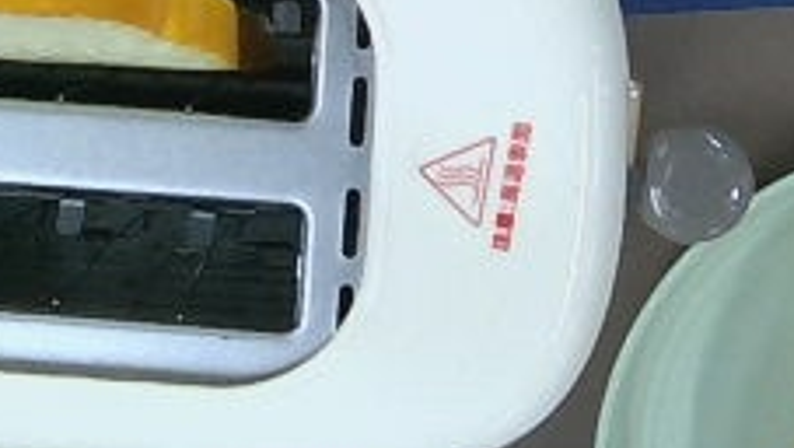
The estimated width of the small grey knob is 24 millimeters.
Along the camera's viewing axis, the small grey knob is 323 millimeters out.
